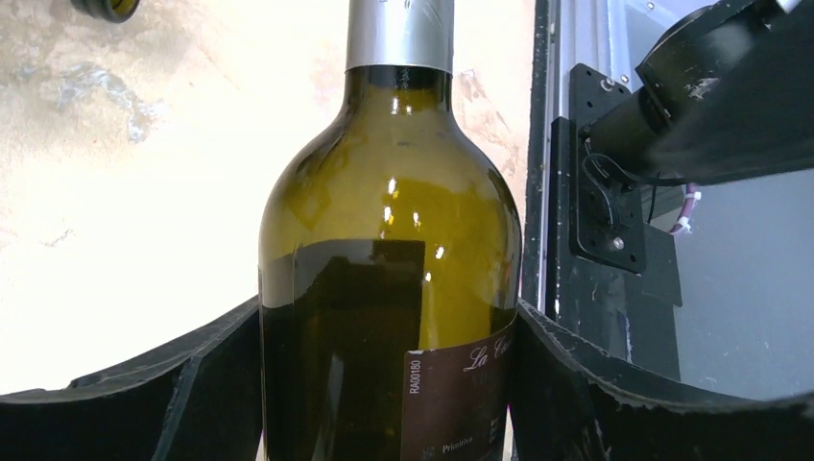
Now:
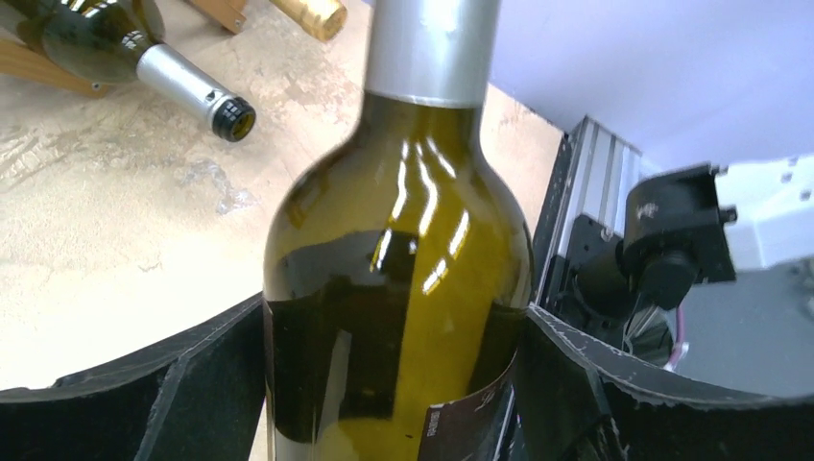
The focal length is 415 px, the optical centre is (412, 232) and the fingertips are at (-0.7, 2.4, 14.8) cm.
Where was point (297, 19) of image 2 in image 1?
out of view
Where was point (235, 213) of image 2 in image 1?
[158, 137]
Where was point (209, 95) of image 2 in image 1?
out of view
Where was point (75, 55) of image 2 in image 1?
out of view
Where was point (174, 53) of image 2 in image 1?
out of view
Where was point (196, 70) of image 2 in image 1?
out of view
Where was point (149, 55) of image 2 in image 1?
out of view
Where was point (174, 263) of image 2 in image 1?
[89, 226]
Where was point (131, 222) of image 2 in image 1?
[1, 178]
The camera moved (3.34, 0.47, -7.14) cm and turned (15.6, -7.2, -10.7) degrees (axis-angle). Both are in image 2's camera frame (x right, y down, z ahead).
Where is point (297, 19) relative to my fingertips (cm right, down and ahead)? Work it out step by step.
In image 1: out of view, so can't triangulate
Estimated depth ≈ 26.6 cm
Right of the camera = (x - centre x) * depth / focal length = (297 - 412) * 26.6 / 415 = -7.4 cm
Down from the camera = (y - centre y) * depth / focal length = (19 - 232) * 26.6 / 415 = -13.7 cm
From the fingertips = (right, down, depth) - fingertips = (-7.4, -13.7, 26.6) - (-0.7, 2.4, 14.8) = (-6.7, -16.1, 11.8) cm
Would closing now pinch that exact spot? no
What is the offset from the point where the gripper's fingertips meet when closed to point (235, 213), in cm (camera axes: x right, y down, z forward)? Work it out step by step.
In image 1: (158, 137)
Lens distortion: small
With the camera's turn undone = (158, 137) rotated by (-15.6, 7.2, 10.7) degrees = (242, 217)
Disparity in x = 242 - 235 = 7 px, too small to triangulate
Estimated depth ≈ 31.9 cm
Right of the camera = (x - centre x) * depth / focal length = (235 - 412) * 31.9 / 415 = -13.6 cm
Down from the camera = (y - centre y) * depth / focal length = (213 - 232) * 31.9 / 415 = -1.5 cm
From the fingertips = (right, down, depth) - fingertips = (-13.6, -1.5, 31.9) - (-0.7, 2.4, 14.8) = (-12.9, -3.9, 17.1) cm
Would closing now pinch that exact spot? no
